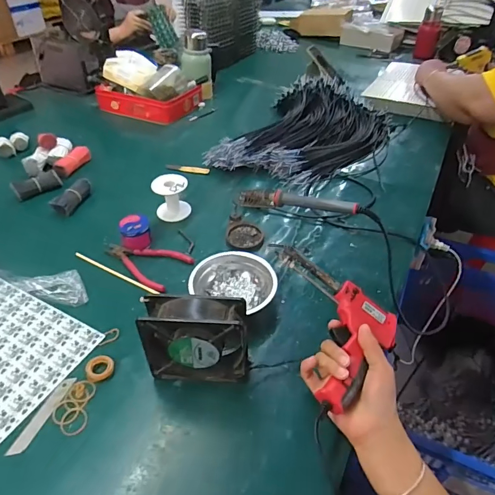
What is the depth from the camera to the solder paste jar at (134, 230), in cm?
68.0
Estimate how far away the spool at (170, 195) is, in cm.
74.4
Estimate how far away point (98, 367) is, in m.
0.504
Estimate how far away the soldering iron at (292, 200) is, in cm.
62.2
